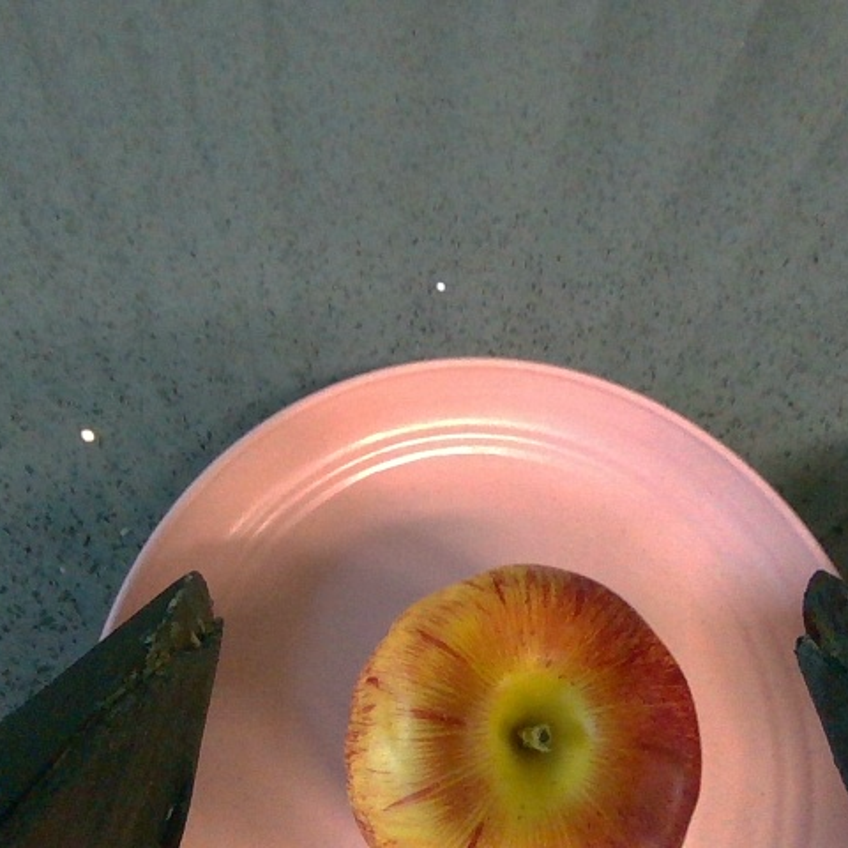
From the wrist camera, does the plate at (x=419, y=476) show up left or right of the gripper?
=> left
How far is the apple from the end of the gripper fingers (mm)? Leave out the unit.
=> 44
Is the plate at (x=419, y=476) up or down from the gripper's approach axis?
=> down
